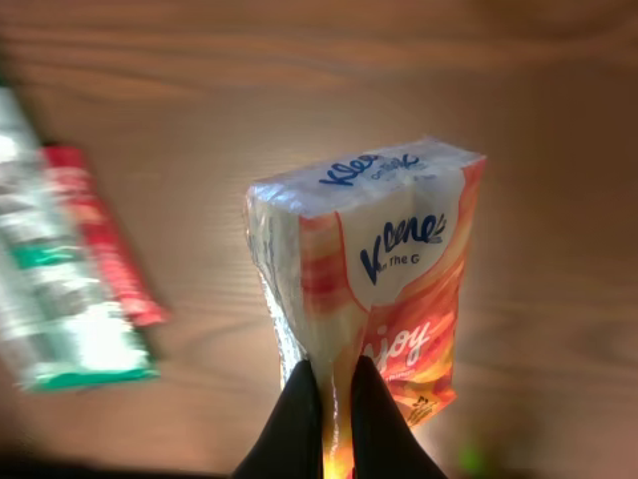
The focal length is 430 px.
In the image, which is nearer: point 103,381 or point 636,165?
point 636,165

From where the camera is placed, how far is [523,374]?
0.343 m

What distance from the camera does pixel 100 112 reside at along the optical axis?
0.304 m

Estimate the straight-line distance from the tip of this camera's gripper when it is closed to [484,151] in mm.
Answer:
226

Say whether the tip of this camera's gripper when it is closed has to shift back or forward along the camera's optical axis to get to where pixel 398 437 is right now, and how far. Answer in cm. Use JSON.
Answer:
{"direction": "back", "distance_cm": 3.3}

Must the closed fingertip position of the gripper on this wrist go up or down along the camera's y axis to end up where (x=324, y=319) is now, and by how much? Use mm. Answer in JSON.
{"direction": "up", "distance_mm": 19}

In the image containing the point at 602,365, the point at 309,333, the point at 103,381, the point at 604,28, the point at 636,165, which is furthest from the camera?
the point at 103,381

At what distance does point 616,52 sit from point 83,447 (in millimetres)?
591

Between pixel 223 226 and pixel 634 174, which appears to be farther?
pixel 223 226

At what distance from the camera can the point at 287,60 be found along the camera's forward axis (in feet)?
0.884

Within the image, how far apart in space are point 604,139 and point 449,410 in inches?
9.65

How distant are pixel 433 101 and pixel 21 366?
45.5 centimetres

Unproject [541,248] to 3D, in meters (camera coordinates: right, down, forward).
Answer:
(0.155, 0.006, 0.295)

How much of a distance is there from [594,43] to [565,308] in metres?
0.179

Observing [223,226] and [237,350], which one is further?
[237,350]

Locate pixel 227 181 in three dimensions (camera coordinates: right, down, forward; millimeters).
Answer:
(-65, -41, 311)

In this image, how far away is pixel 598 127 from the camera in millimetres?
256

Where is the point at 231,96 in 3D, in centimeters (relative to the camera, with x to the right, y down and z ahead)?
(-5.7, -9.4, 28.5)

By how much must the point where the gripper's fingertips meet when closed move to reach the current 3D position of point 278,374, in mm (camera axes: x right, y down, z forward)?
(-37, 85, 288)

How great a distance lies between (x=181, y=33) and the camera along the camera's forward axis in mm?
273

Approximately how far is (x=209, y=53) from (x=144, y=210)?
0.129m

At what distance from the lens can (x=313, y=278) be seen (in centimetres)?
8.1

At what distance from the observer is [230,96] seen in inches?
11.21

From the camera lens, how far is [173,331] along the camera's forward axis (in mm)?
381

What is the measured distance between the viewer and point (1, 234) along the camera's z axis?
34.5 centimetres

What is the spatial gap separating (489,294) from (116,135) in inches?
11.62

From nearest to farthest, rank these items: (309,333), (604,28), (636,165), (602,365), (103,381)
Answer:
1. (309,333)
2. (604,28)
3. (636,165)
4. (602,365)
5. (103,381)
